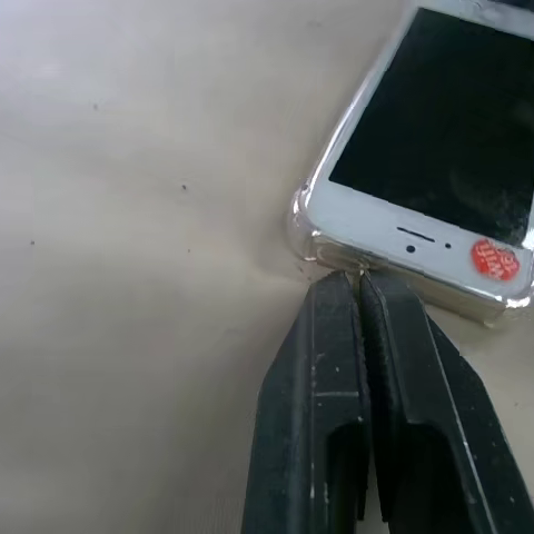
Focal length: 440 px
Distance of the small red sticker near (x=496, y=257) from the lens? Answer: 10.4 centimetres
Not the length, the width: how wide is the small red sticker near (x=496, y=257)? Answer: 1.1 centimetres
